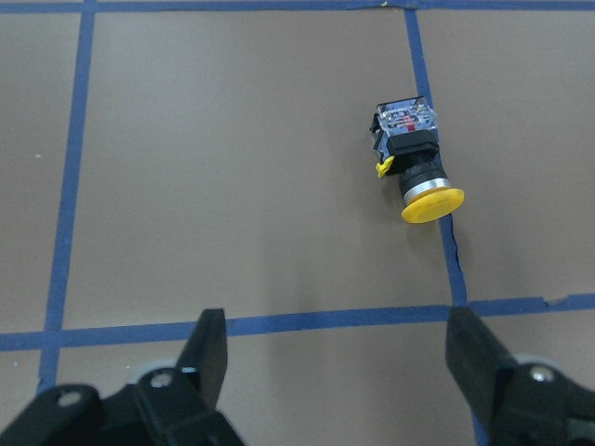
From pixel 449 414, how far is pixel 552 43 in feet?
0.954

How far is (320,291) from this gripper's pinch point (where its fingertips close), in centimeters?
10.5

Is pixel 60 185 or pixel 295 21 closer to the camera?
pixel 60 185

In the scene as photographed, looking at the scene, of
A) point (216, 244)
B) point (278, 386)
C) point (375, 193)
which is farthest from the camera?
point (375, 193)

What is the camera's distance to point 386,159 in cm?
27.2

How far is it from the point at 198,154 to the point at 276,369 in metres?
0.145

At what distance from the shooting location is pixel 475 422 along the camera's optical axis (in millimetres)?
247

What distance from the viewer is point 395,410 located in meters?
0.246

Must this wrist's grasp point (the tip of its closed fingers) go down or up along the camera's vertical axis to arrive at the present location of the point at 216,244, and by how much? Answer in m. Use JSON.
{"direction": "up", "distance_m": 0.024}

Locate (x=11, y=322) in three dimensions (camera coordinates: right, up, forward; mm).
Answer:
(-166, -58, 245)

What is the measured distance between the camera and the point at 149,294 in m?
0.256

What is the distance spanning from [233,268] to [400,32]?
21.9 cm

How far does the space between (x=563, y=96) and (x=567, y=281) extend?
143 mm

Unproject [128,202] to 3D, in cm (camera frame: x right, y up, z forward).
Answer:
(-11.1, 1.2, 27.3)

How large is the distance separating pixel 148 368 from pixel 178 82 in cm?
19.0

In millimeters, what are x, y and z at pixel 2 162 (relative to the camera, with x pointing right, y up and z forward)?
(-192, 38, 275)

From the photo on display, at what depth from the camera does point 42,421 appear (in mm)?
91

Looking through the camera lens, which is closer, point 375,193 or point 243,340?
point 243,340

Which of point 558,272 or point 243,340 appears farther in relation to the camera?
point 558,272

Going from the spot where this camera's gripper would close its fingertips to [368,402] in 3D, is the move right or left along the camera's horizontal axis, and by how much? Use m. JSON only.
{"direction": "right", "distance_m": 0.025}

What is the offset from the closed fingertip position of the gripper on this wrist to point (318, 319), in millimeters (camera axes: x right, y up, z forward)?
(-3, -20, 99)

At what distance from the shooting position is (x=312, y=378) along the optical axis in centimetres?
24.8

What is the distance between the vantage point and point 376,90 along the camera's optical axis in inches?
12.39

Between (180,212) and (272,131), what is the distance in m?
0.083

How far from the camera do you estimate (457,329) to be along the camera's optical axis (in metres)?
0.138

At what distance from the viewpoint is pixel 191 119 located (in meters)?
0.295

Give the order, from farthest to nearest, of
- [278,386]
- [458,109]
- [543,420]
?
[458,109], [278,386], [543,420]
